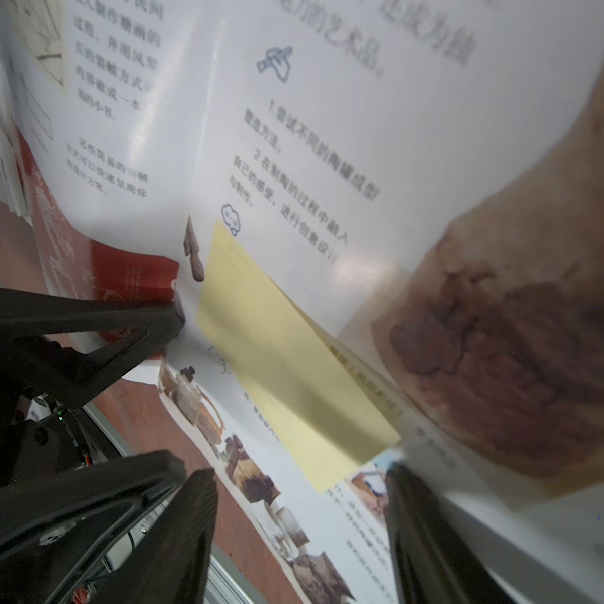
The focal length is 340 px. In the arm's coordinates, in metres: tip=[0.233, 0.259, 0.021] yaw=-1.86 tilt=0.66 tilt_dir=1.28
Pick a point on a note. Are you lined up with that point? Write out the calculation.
Note: at (305, 376)
Where the gripper would land if lowered vertically: (340, 449)
Gap right in the image: about -0.014 m
Gap up in the image: about 0.022 m
Image right, in the arm's axes = (cos(yaw), sin(yaw)) = (cos(-1.86), sin(-1.86)) = (-0.285, -0.958)
Image up, in the arm's axes = (-sin(yaw), cos(yaw)) = (0.958, -0.285)
Move = gap right * image right + gap up * image up = -0.014 * (-0.285, -0.958) + 0.022 * (0.958, -0.285) = (0.025, 0.007) m
Target = tip + move = (0.233, 0.259) + (0.025, 0.007) = (0.258, 0.266) m
Distance to move = sqrt(0.025^2 + 0.007^2) = 0.026 m
Lined up (within 0.02 m)? 0.026 >= 0.02, so no
